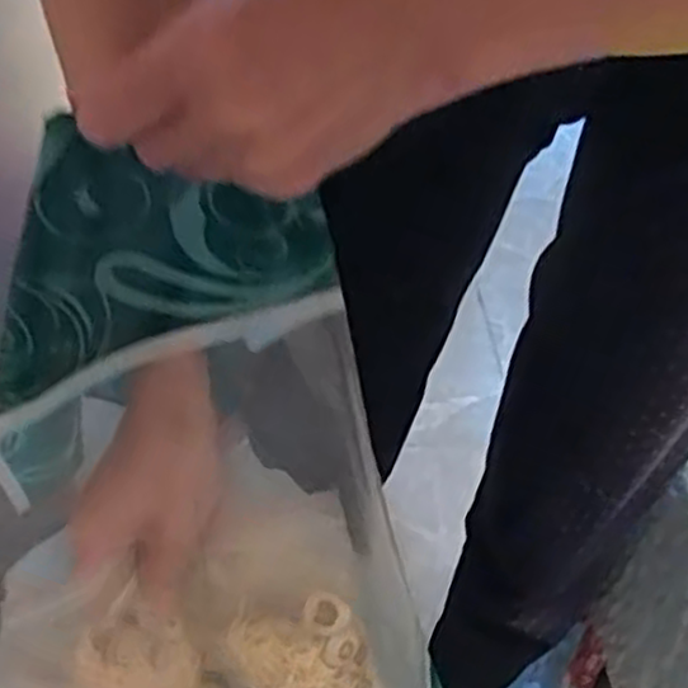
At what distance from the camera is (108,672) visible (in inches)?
15.34

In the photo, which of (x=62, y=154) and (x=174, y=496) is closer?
(x=62, y=154)

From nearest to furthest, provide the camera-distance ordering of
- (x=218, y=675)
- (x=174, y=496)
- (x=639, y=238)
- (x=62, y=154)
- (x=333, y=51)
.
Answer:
(x=333, y=51) < (x=62, y=154) < (x=174, y=496) < (x=218, y=675) < (x=639, y=238)

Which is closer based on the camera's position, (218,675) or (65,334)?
(65,334)

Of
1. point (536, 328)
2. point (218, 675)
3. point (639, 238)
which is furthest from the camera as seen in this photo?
point (536, 328)

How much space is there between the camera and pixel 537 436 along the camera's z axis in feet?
1.893

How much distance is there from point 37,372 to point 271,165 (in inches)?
4.99

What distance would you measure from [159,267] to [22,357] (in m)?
0.064

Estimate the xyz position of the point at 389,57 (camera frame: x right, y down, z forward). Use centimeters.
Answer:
(1.3, -8.7, 29.7)

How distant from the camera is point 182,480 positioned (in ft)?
1.301

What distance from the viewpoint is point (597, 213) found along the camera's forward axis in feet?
1.752

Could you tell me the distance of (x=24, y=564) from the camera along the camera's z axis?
430mm

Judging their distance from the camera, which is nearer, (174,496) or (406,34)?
(406,34)

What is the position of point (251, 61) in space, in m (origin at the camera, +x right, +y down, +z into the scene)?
(-0.028, -0.080, 0.271)

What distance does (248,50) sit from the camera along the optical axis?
271 millimetres

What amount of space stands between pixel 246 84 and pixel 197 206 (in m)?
0.085

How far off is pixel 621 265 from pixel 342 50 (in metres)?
0.283

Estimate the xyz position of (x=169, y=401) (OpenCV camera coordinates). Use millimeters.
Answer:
(-78, 27, 385)

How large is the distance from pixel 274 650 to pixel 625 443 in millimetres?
246

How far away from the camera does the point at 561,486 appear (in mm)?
557

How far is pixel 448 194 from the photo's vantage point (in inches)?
24.00

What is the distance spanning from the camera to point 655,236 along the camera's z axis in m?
0.497
